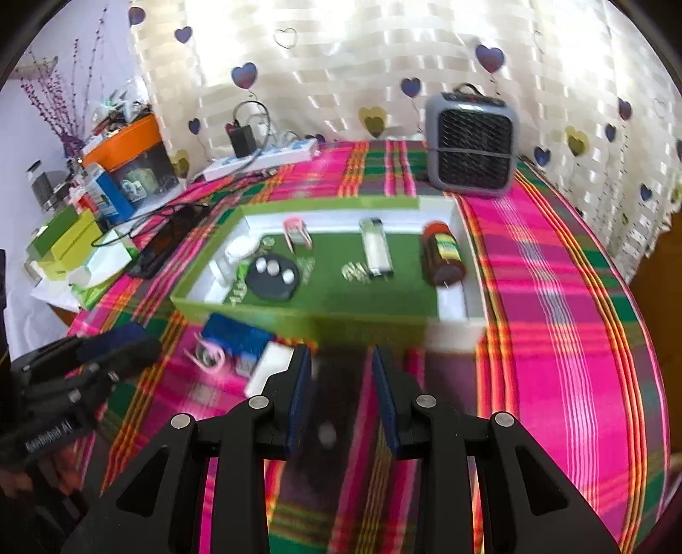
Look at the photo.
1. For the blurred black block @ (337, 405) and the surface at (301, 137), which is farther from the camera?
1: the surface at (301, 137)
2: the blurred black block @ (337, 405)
1
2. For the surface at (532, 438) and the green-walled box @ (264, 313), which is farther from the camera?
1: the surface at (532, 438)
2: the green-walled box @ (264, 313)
2
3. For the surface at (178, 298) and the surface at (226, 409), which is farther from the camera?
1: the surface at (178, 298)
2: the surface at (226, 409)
1
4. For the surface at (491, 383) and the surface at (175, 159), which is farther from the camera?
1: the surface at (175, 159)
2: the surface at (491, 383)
1
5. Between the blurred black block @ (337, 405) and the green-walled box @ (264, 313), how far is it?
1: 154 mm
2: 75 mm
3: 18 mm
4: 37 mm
2
